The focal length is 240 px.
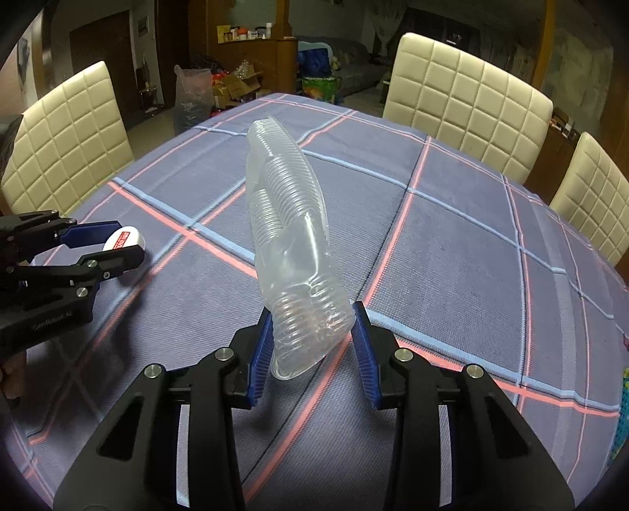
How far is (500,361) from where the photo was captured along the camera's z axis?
0.13m

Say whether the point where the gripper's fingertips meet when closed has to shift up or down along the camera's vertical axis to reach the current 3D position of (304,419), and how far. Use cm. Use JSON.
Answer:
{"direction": "down", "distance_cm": 5.7}

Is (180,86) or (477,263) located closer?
(477,263)

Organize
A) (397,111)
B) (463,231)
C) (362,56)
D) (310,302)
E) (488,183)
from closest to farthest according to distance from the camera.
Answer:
(310,302)
(463,231)
(488,183)
(397,111)
(362,56)

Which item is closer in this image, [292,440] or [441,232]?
[292,440]

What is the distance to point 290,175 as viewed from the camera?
0.13 metres

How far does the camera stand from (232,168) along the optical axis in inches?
9.88

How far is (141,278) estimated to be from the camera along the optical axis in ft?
0.51

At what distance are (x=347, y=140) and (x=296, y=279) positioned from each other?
0.894ft

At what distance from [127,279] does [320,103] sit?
438 mm

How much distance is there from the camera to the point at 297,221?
11.2 centimetres

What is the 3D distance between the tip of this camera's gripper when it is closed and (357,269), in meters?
0.06

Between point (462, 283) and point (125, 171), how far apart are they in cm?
42.3

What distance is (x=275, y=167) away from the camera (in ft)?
0.43

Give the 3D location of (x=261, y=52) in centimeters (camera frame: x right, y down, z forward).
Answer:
(-47.3, -178.6, 158.8)

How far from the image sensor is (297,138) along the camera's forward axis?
0.30 metres

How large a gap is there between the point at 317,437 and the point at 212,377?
0.08m

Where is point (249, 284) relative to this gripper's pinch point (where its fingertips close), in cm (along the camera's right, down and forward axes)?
(-4.6, -1.4, 3.5)

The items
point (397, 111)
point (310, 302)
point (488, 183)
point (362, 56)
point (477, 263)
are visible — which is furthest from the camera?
point (362, 56)

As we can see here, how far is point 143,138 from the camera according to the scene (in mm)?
1996

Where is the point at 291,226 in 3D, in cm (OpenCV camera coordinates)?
(-1.1, -1.2, 11.2)

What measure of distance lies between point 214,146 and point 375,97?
3662 millimetres

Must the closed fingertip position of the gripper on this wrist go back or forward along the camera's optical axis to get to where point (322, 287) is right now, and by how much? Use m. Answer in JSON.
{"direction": "back", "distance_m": 0.028}

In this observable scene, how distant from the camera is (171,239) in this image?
183mm

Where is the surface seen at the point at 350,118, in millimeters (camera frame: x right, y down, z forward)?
(62, -231, 371)

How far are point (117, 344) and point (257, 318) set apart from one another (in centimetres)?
11.0

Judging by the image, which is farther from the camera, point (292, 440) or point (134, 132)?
point (134, 132)
